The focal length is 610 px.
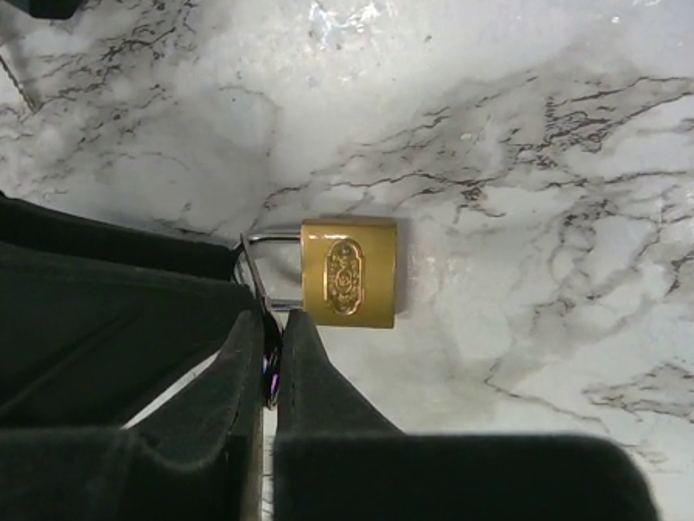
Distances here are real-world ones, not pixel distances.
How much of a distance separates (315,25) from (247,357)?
123mm

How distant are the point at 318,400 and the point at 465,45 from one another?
0.129 metres

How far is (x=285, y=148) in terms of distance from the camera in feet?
0.680

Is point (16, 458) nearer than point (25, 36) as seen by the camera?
Yes

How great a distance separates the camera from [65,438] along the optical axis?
3.4cm

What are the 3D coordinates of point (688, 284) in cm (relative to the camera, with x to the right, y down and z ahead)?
(10.1, 0.7, 18.5)

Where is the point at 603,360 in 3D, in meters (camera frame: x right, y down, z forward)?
(0.082, 0.032, 0.200)

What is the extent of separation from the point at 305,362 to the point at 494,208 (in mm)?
107

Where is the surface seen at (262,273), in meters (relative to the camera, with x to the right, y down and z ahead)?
(-0.032, 0.005, 0.226)

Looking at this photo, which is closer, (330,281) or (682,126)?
(682,126)

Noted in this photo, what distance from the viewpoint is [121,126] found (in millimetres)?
223

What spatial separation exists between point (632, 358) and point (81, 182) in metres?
0.210

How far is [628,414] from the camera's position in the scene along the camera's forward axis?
20.4 centimetres

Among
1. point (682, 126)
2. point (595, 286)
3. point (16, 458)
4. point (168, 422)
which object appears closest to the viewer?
point (16, 458)

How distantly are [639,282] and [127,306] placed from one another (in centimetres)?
15.0

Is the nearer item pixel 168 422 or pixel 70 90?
pixel 168 422

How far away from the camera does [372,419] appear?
0.084m

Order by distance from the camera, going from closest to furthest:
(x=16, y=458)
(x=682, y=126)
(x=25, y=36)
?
(x=16, y=458)
(x=682, y=126)
(x=25, y=36)

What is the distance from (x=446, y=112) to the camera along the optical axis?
0.188 metres

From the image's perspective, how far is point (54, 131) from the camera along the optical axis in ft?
0.762

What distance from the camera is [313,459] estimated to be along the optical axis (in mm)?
34

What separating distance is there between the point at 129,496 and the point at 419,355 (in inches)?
7.30

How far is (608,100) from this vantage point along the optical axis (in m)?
0.175
